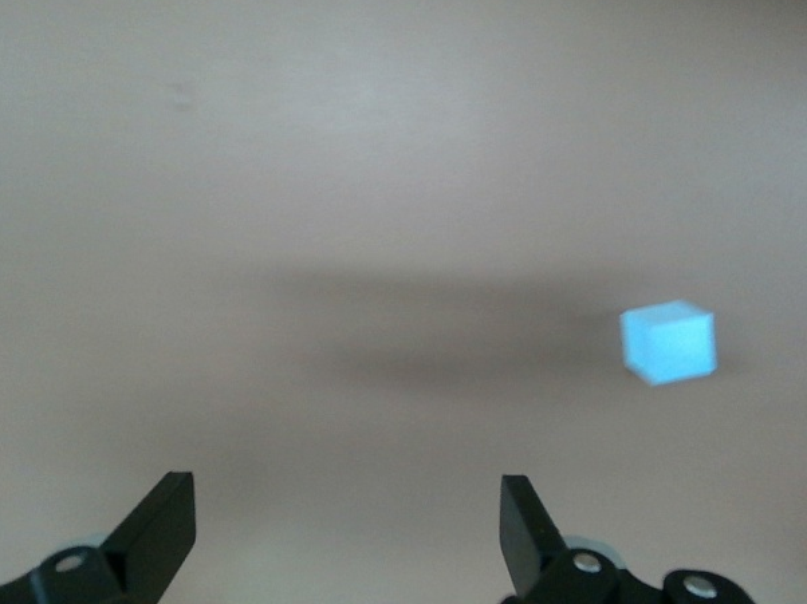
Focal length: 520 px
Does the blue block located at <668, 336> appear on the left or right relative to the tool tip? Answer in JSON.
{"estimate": "right"}
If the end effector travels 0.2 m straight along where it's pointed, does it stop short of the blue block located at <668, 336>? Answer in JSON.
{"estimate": true}
